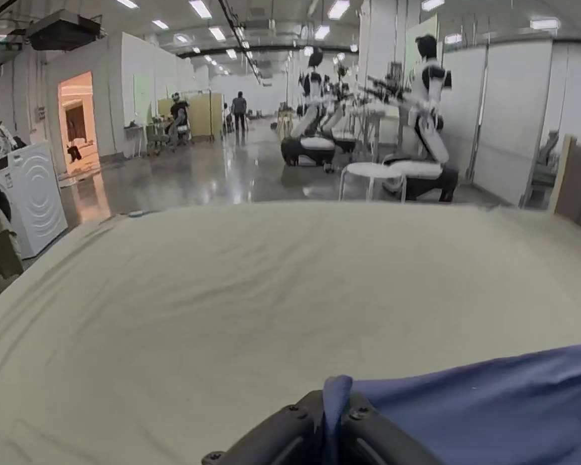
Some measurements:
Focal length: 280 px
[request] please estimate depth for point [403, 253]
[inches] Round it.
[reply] around 23 in
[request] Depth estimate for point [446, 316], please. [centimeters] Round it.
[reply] around 39 cm
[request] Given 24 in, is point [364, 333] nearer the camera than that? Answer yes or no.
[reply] yes
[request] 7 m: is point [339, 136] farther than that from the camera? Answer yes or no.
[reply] no
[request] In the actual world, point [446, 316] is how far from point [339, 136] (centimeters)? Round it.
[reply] around 477 cm
